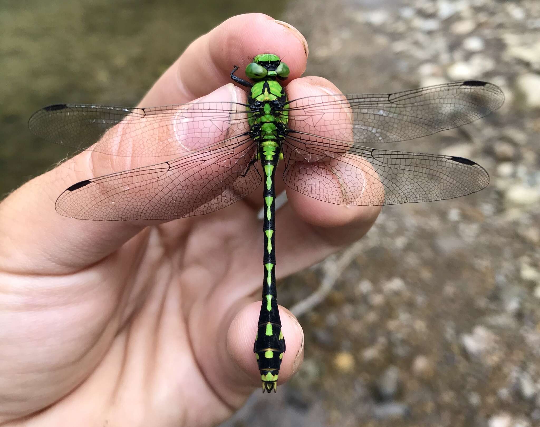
Prompt: longest dimension the dragonfly seen at (x=255, y=157)
Response: It measures roughly 2.9 inches.

Prompt: Tell me how far into the scene the dragonfly seen at (x=255, y=157) sits, measured from the camera.
Response: It's about 2.9 inches away.

